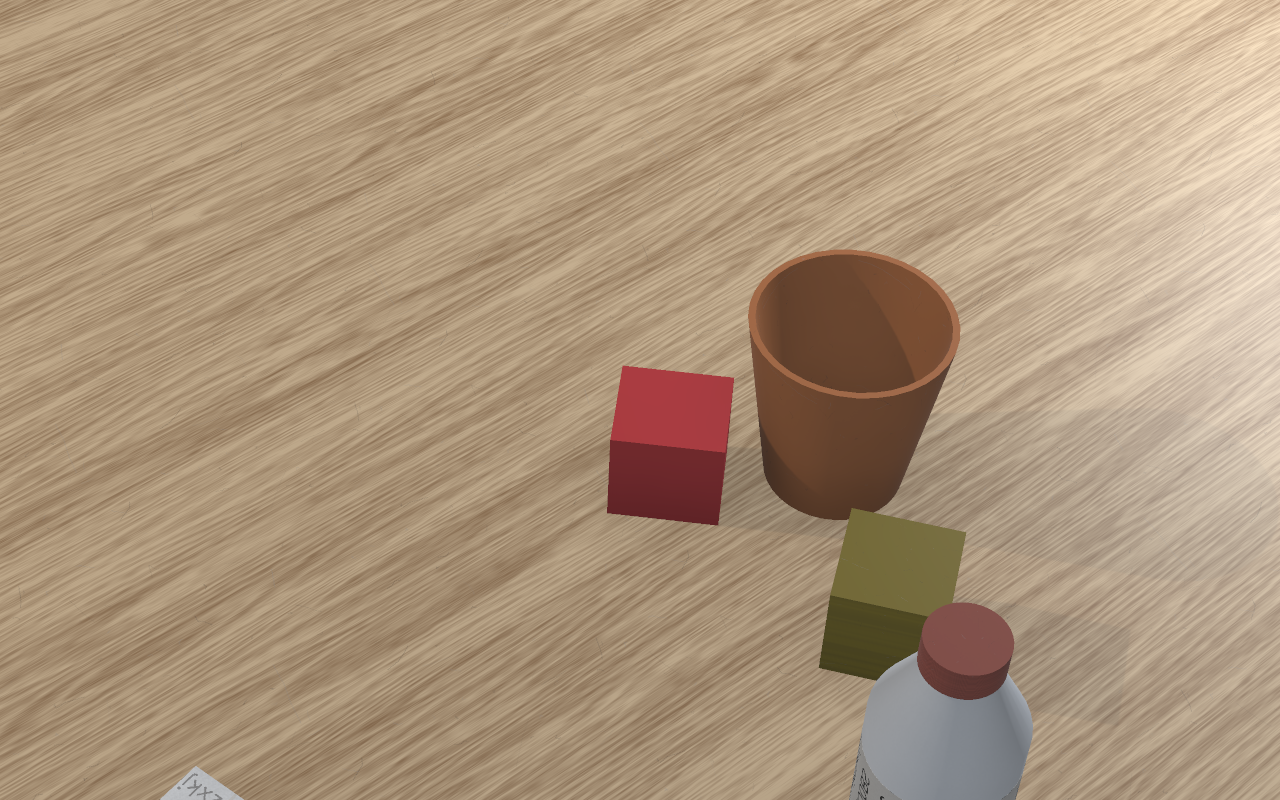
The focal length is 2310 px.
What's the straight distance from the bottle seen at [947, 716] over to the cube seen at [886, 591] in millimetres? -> 138
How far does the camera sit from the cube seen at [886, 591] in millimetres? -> 890
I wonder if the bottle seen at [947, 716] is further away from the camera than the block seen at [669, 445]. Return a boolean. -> false
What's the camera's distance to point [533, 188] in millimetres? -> 1114
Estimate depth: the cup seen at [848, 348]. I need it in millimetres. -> 989
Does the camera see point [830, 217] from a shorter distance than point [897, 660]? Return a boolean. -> false
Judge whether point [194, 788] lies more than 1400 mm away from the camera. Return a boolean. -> false
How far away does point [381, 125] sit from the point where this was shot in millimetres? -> 1142
